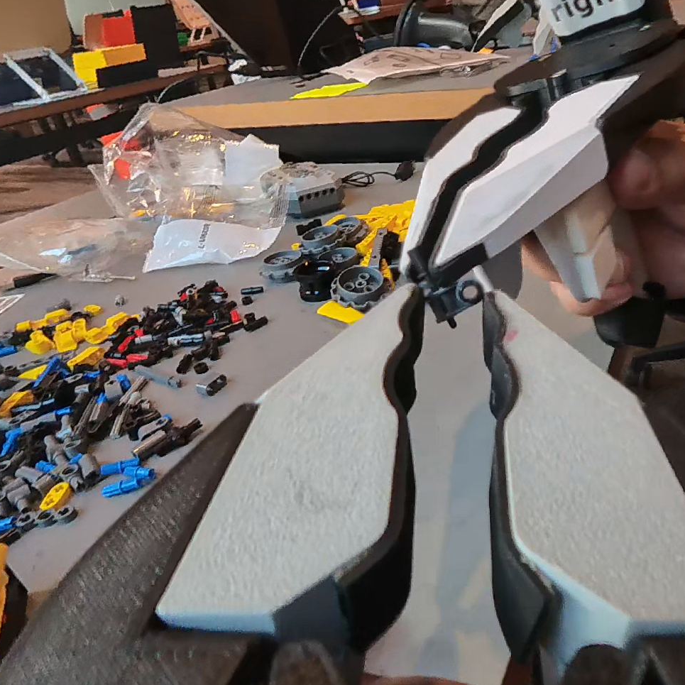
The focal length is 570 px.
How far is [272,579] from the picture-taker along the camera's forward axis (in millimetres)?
71

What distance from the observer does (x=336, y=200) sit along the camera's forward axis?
0.584 meters

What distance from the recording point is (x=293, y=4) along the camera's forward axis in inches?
44.57

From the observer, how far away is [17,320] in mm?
494

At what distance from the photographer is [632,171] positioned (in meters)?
0.182

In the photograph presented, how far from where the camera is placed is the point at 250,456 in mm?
89

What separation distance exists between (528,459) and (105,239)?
51.6cm

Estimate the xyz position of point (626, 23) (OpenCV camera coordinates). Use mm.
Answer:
(116, -129, 214)

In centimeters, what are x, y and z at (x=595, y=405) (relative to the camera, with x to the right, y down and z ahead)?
(4.2, 1.0, 8.8)

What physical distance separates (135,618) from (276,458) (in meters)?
0.027

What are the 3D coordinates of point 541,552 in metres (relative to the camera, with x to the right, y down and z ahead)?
(0.025, 0.026, 0.067)

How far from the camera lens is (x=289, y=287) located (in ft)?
1.452

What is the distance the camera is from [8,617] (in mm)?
221

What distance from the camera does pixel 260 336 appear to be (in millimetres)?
386
